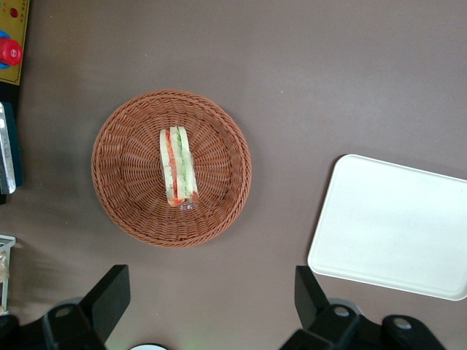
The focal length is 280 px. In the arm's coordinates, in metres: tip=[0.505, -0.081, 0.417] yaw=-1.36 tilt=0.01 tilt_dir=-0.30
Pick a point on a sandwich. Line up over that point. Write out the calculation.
Sandwich: pixel (178, 167)
Going straight down, the gripper lands at: (227, 173)
Error right in the picture: about -0.081 m
Error up in the picture: about 0.022 m
Picture right, in the arm's axes = (cos(yaw), sin(yaw)) = (cos(-1.36), sin(-1.36)) = (0.209, -0.978)
Picture up, in the arm's axes = (-sin(yaw), cos(yaw)) = (0.978, 0.209)
Move = error right * picture right + error up * picture up = -0.081 * (0.209, -0.978) + 0.022 * (0.978, 0.209) = (0.005, 0.084) m
Target = tip + move = (0.505, -0.081) + (0.005, 0.084) = (0.510, 0.003) m
Length of the move = sqrt(0.005^2 + 0.084^2) = 0.084 m
Lined up before moving (within 0.02 m)? 0.084 >= 0.02, so no
